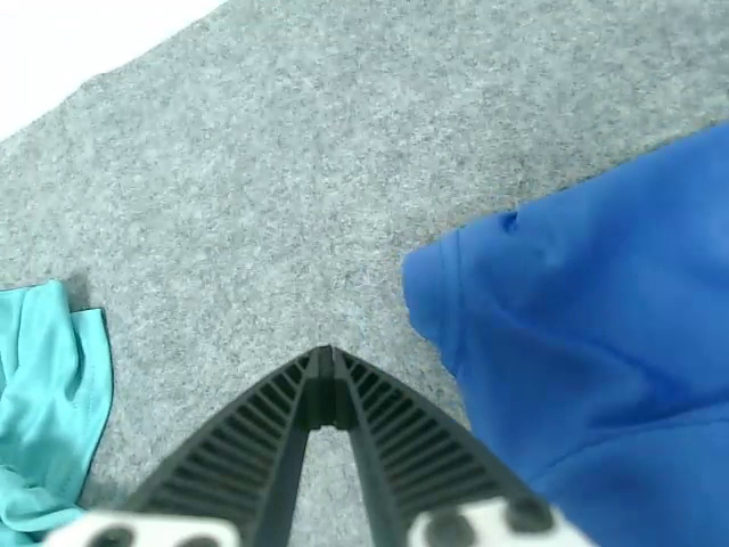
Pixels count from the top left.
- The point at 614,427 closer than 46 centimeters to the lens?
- yes
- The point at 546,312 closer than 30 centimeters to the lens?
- yes
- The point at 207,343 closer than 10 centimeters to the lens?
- no
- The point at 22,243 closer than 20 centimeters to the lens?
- no
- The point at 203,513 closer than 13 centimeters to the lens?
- yes
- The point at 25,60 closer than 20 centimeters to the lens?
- no
